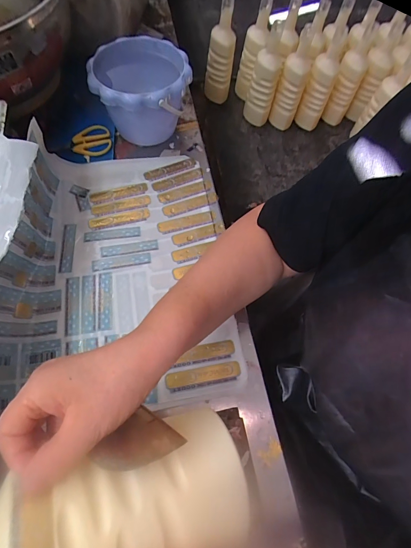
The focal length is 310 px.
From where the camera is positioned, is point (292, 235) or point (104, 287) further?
point (104, 287)

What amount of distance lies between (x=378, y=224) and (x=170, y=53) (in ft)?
1.420

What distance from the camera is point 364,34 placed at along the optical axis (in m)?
0.838

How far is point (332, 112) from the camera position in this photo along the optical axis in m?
0.951

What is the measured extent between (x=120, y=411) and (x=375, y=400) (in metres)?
0.197

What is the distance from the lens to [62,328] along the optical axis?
0.410m

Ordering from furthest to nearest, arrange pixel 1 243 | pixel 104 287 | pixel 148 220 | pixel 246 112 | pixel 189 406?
pixel 246 112, pixel 148 220, pixel 104 287, pixel 189 406, pixel 1 243

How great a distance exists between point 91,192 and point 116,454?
41.1 cm

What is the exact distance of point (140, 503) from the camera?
0.220 meters

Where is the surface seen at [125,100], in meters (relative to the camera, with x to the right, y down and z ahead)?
(-0.114, -0.246, 0.446)

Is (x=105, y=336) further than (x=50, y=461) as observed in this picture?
Yes

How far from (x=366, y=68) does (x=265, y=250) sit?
86.9 cm

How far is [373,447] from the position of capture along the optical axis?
259 mm

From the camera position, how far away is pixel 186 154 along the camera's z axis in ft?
1.812

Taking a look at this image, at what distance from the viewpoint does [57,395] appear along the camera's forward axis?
21.3 centimetres

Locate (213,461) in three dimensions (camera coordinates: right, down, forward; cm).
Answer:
(0.6, 14.8, 24.8)

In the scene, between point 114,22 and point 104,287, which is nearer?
point 104,287

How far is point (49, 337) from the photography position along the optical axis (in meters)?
0.405

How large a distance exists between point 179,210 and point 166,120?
14.7 cm

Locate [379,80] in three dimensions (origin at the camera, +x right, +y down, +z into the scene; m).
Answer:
(0.511, -0.568, 0.926)

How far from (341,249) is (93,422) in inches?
9.88

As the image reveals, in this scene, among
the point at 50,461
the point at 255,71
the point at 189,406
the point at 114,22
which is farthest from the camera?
the point at 255,71

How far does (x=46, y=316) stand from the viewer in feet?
1.363
